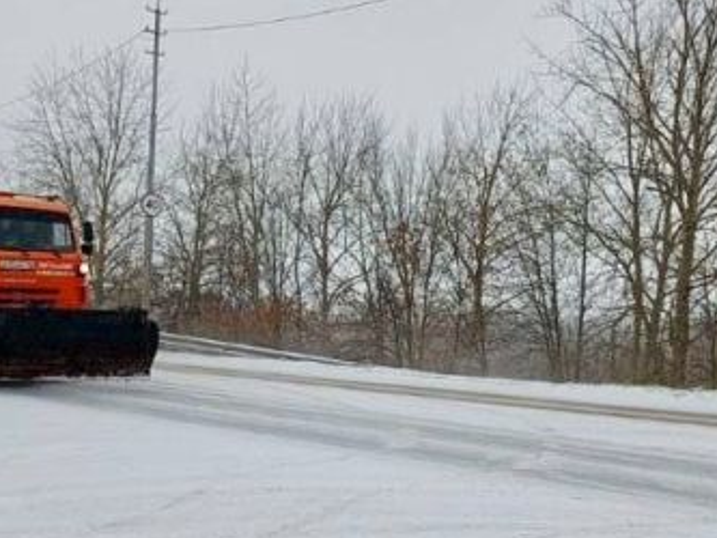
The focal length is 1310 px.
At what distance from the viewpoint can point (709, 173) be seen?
30.8 m

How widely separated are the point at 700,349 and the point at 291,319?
2358 centimetres

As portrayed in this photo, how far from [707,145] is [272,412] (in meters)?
18.5

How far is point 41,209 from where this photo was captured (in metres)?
19.6

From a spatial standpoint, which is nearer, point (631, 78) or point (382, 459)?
point (382, 459)

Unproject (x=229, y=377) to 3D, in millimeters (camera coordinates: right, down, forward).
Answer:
(-2126, 1789, 22075)

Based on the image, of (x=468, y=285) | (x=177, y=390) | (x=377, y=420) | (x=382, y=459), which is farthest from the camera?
(x=468, y=285)

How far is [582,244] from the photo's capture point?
34622 mm

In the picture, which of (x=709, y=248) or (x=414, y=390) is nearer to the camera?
(x=414, y=390)

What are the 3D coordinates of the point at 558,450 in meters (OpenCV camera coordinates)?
(1.77, 1.60, 11.60)

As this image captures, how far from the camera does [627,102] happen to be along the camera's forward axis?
31.8m

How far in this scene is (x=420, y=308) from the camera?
53.8 metres

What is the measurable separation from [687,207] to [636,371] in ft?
14.5

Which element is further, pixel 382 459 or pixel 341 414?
pixel 341 414

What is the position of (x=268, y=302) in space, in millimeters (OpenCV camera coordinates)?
(-3759, 1376, 55464)

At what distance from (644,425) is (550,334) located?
3458 cm

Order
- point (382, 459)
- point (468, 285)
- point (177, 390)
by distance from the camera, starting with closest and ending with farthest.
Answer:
point (382, 459) → point (177, 390) → point (468, 285)

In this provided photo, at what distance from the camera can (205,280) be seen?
56.8 m

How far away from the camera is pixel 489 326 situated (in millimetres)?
49423

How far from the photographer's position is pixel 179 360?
28.2 metres

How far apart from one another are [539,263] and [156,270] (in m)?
17.3

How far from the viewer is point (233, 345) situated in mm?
34251

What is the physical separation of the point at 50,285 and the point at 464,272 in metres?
33.1
